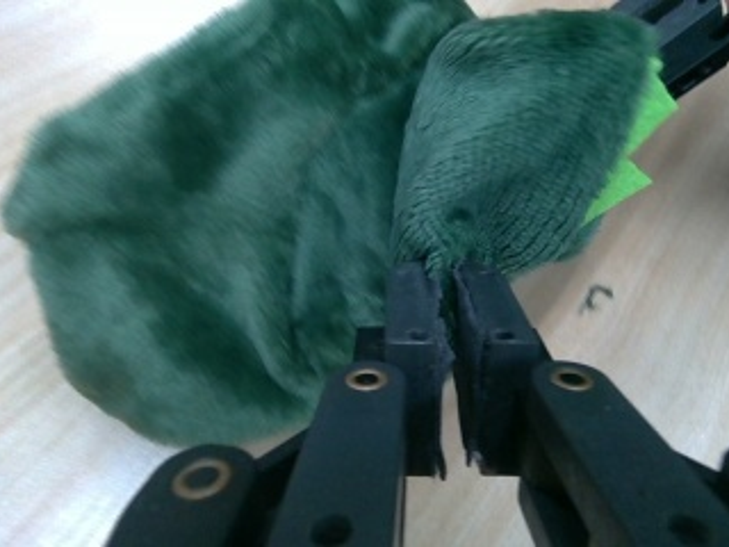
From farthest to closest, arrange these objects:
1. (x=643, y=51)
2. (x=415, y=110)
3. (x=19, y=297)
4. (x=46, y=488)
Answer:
(x=19, y=297)
(x=46, y=488)
(x=415, y=110)
(x=643, y=51)

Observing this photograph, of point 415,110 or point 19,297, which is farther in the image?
point 19,297

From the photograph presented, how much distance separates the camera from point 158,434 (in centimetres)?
12.4

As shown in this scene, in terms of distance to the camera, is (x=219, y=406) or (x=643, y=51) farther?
(x=219, y=406)

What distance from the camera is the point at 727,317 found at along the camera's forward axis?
0.184m

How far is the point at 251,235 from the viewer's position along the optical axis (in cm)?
13.6

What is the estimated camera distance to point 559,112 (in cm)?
10.6

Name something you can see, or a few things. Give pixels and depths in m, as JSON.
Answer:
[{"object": "crumpled dark green plush cloth", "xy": [235, 229], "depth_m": 0.135}]

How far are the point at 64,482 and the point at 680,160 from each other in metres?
0.263

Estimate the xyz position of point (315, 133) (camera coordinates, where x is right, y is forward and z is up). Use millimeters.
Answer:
(-14, 142, 40)

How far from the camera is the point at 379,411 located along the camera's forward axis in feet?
0.209

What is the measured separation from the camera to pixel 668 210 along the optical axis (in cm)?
20.3

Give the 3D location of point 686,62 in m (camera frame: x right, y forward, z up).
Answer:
(0.086, 0.127, 0.056)

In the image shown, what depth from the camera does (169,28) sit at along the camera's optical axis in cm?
21.8

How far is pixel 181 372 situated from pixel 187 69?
80 mm

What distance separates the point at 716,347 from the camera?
0.178 metres

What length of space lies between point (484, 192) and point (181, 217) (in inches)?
3.11

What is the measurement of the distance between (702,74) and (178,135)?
0.471 ft
